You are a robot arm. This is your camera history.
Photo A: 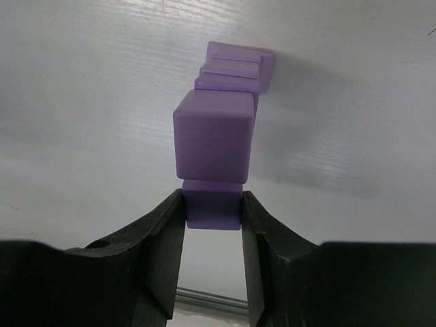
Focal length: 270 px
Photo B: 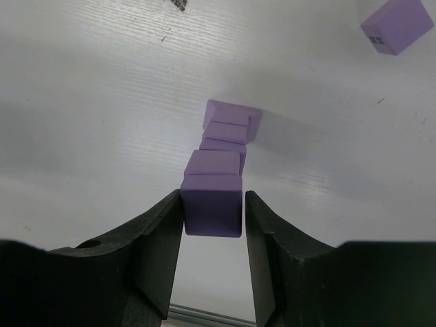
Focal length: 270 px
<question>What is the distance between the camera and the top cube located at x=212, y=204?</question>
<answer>~13.6 cm</answer>
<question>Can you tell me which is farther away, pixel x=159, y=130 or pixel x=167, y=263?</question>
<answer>pixel x=159, y=130</answer>
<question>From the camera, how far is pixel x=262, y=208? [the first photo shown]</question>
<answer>~11.2 cm</answer>
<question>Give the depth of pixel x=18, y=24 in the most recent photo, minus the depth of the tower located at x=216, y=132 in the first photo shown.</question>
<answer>13.8 cm</answer>
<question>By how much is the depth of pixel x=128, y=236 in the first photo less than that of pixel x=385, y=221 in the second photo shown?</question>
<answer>21.6 cm</answer>
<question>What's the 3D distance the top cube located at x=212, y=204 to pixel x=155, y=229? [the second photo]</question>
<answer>~4.9 cm</answer>
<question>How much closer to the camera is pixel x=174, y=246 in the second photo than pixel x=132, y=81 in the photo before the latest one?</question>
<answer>10.2 cm</answer>
